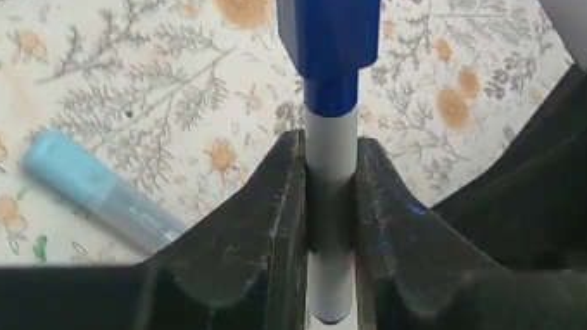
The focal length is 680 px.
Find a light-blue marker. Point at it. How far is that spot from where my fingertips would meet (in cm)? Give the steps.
Where the fingertips would meet: at (330, 150), depth ≈ 14.9 cm
Light-blue marker: at (57, 161), depth ≈ 34.6 cm
Ahead = object depth - fingertip depth = 34.6 - 14.9 = 19.7 cm
Right of the fingertips ≈ -14.2 cm
Down from the fingertips ≈ 3.0 cm
Total distance = √(ahead² + right² + down²) = √(19.7² + (-14.2)² + 3.0²) = 24.5 cm
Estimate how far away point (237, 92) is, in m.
0.455
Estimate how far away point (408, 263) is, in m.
0.079
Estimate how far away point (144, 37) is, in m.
0.424
